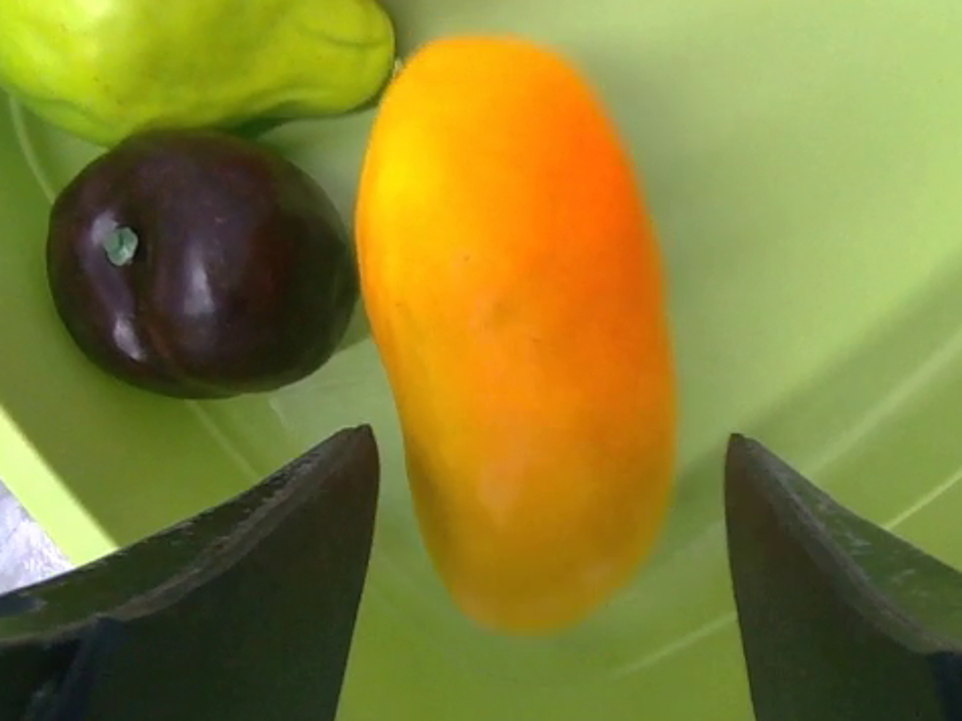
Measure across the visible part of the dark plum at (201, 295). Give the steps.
Actual size ≈ 5.8 cm
Edge pixels: (201, 132), (201, 397)
Size in pixels = 397 - 132 = 265 px
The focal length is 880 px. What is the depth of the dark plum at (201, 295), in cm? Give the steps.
Depth = focal length × actual size / size in pixels = 880 × 5.8 / 265 = 19.3 cm
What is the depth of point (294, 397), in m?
0.238
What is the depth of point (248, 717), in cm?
9.2
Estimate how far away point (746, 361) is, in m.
0.261
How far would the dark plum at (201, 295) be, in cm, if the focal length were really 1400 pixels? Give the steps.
Depth = focal length × actual size / size in pixels = 1400 × 5.8 / 265 = 30.6 cm
